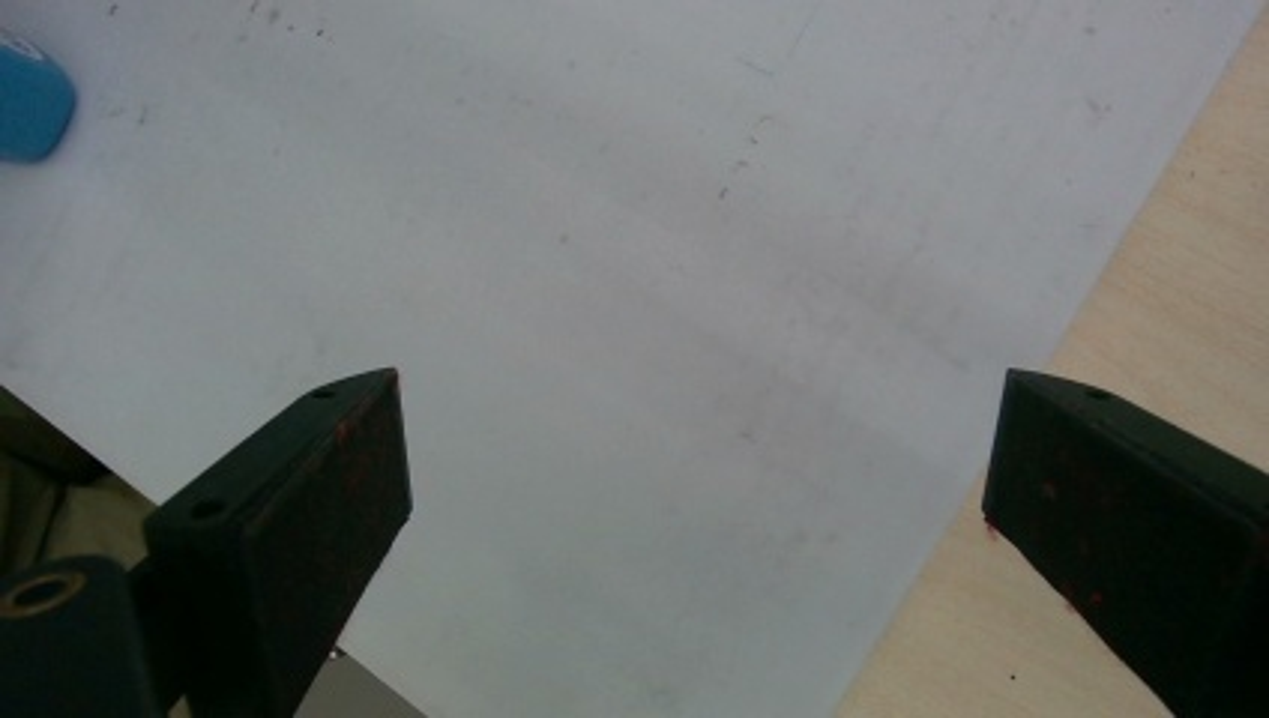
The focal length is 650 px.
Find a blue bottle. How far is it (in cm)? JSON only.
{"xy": [37, 91], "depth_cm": 24.8}
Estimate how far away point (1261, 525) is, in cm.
5.9
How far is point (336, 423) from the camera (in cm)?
7.6
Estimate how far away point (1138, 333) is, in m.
0.198
